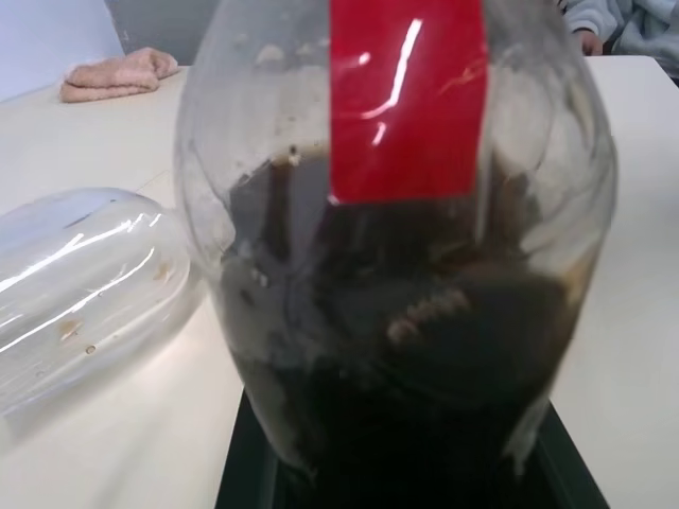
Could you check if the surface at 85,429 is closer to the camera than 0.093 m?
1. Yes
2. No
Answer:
2
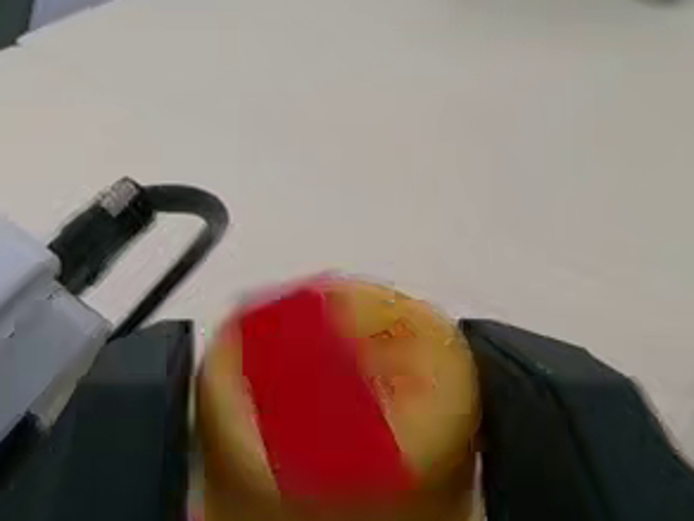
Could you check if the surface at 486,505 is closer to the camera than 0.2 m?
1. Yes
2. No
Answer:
1
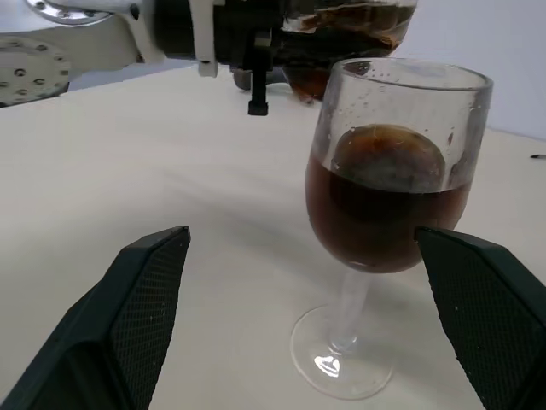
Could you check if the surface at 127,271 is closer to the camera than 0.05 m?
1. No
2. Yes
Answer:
1
